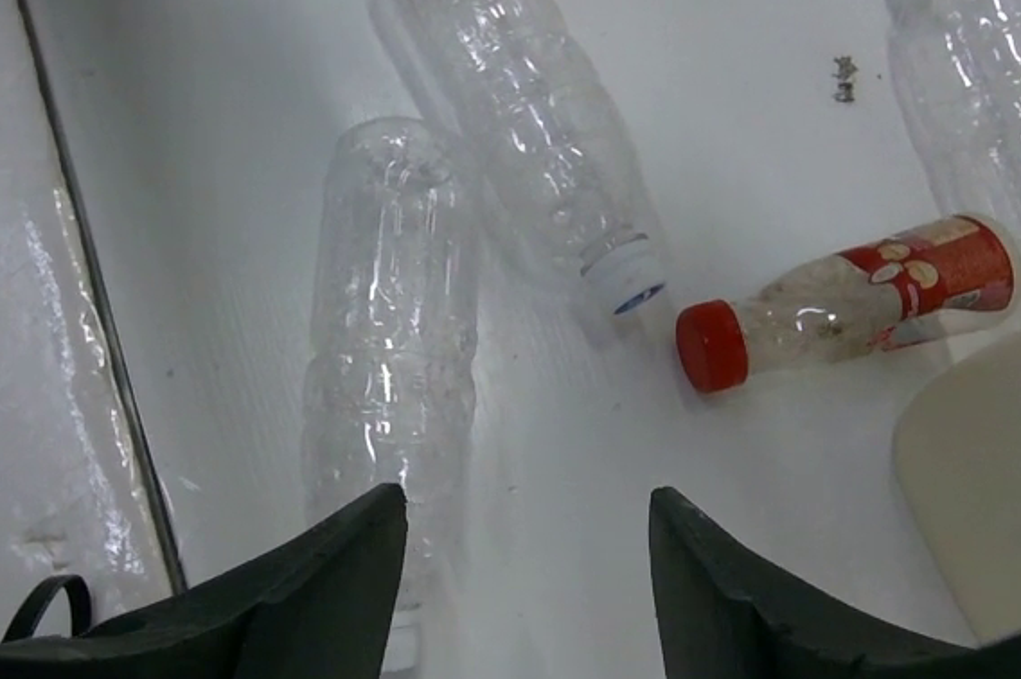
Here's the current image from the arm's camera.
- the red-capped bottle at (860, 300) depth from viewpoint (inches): 11.9
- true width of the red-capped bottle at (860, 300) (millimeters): 48
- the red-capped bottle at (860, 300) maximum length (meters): 0.146
